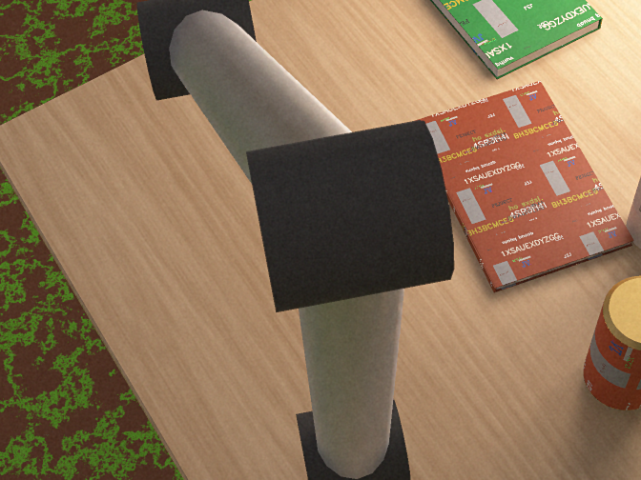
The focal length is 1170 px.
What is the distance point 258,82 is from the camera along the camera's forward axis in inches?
22.59

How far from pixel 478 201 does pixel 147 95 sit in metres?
0.358

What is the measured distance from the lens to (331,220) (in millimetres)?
435

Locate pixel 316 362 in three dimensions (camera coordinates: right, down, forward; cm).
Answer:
(-0.2, 6.2, 58.7)

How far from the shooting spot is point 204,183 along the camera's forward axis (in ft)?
3.731

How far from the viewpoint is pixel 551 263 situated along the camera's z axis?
1058mm

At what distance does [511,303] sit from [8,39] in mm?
1720

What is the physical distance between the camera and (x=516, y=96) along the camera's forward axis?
115.9cm

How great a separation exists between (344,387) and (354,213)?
19.1cm

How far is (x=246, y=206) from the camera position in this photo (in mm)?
1121

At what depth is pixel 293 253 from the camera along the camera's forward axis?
0.437 metres

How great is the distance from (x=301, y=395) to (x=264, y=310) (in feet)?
0.298

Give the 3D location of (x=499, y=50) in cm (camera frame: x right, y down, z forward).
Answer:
(18.0, -19.1, 118.1)

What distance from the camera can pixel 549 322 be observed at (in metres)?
1.038

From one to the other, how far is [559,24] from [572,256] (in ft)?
0.892

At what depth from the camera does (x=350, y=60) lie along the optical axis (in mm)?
1207

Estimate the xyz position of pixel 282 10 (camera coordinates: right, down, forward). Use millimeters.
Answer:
(-40, -245, 1248)
